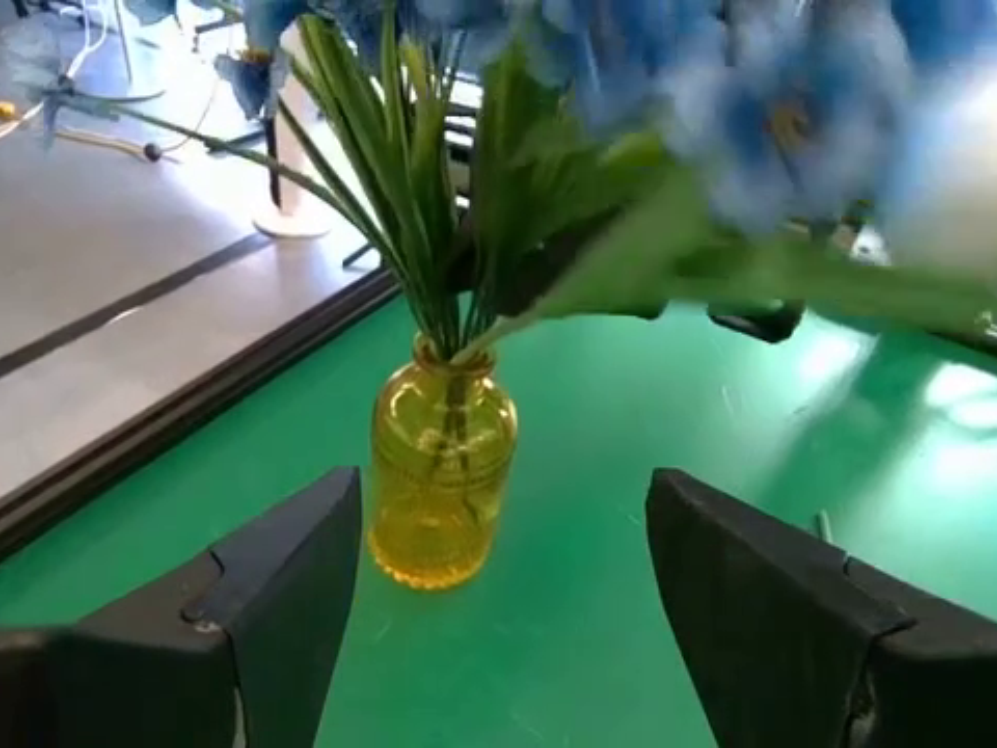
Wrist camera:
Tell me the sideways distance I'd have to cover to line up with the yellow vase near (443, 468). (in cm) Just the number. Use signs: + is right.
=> -1.2
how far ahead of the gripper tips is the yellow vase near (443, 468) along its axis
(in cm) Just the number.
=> 15.2
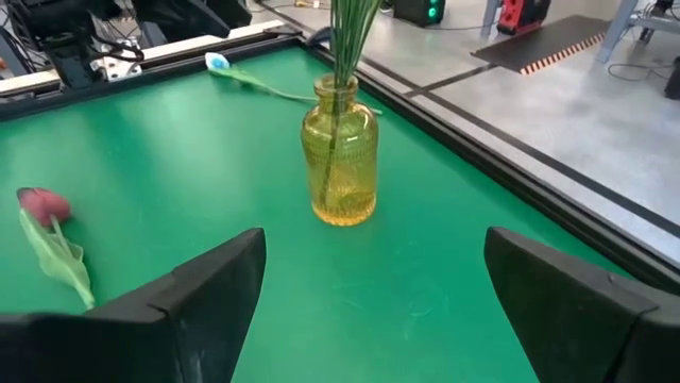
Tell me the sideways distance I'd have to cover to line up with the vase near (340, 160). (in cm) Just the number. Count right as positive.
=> -1.0
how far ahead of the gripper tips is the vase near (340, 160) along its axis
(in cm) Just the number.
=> 16.0
